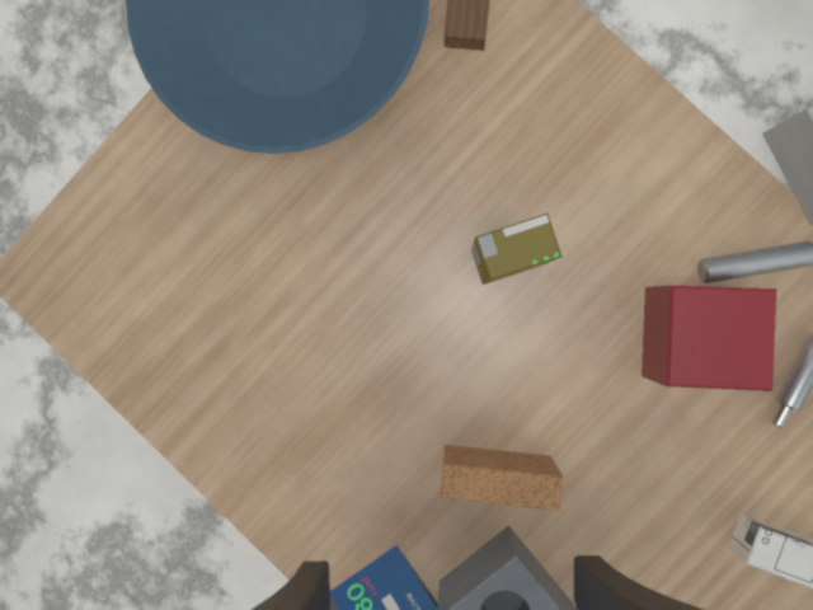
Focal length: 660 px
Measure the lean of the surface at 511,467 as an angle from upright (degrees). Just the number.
2
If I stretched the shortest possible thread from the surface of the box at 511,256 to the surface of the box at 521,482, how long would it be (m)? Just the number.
0.080
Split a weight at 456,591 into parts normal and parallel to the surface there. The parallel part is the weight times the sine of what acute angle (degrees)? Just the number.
90
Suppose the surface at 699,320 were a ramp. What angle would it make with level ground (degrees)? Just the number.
0
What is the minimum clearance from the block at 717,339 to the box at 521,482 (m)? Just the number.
0.058
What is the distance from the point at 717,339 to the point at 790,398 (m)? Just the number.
0.060
